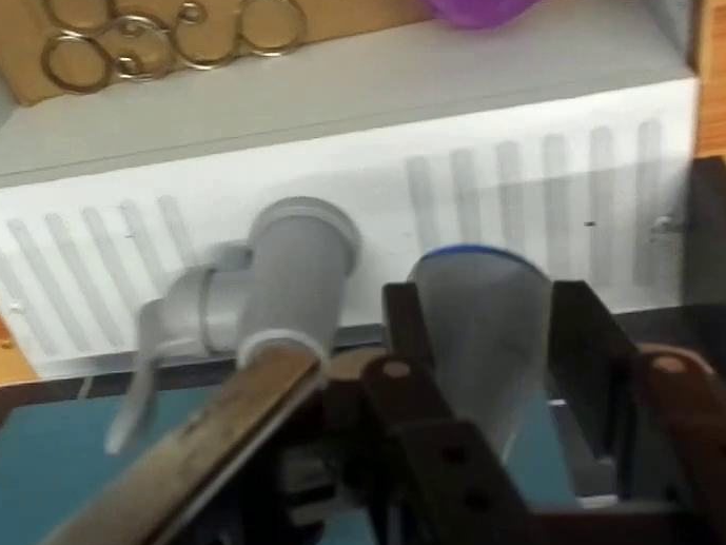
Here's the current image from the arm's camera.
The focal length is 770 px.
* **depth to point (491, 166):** 31.4 cm
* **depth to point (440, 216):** 33.0 cm
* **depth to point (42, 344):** 38.3 cm
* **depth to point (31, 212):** 34.0 cm
